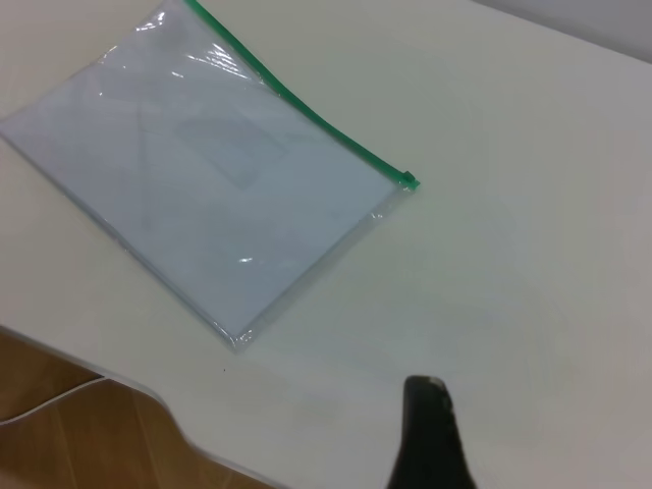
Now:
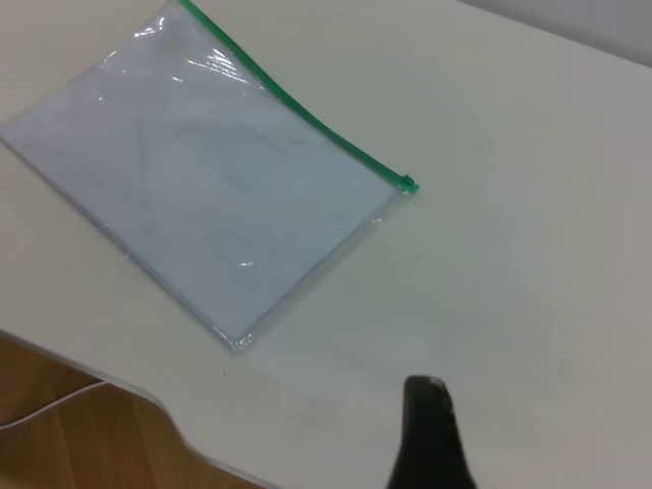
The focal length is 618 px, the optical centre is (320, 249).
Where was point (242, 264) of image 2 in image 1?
[243, 260]
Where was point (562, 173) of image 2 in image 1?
[563, 170]
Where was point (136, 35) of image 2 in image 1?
[136, 29]
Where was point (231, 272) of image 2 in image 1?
[232, 268]
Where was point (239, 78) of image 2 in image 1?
[240, 74]
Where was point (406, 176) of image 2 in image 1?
[407, 173]
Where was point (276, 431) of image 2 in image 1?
[276, 427]
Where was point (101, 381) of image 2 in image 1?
[101, 377]
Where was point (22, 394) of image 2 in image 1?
[22, 390]
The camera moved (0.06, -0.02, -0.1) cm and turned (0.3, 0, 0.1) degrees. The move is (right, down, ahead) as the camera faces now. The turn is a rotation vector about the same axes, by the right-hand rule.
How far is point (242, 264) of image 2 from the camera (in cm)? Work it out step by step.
Match in image 1: (243, 260)
Lens distortion: small
With the camera's turn undone = (243, 260) rotated by (-0.3, 0, -0.1) degrees = (243, 263)
Disparity in x = 243 - 242 = 1 px, too small to triangulate
Estimated depth ≈ 52.1 cm
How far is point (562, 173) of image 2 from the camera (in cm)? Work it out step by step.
Match in image 1: (563, 170)
Lens distortion: small
With the camera's turn undone = (563, 170) rotated by (-0.3, 0, -0.1) degrees = (563, 173)
Disparity in x = 563 - 562 = 1 px, too small to triangulate
Estimated depth ≈ 61.3 cm
